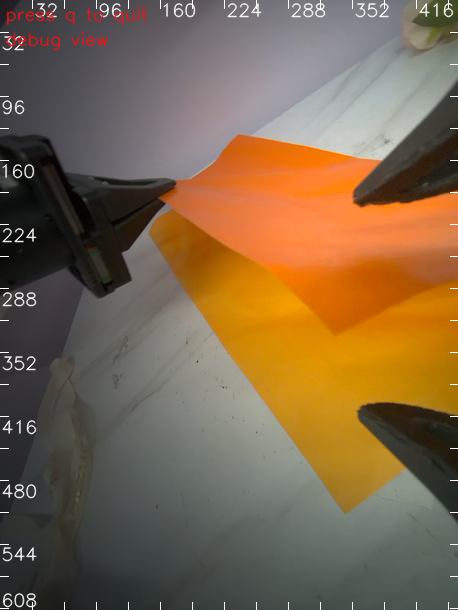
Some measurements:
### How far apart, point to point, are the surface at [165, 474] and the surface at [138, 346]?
181 millimetres.

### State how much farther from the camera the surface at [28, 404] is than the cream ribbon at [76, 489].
170 millimetres.

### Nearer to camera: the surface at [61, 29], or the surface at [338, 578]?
The surface at [338, 578].

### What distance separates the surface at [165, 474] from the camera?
255 millimetres.

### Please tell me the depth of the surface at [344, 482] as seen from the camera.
183 millimetres.

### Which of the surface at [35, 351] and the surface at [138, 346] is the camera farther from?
The surface at [35, 351].

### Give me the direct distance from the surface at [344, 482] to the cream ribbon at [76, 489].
282 millimetres.

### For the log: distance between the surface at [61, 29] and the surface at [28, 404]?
654 millimetres.

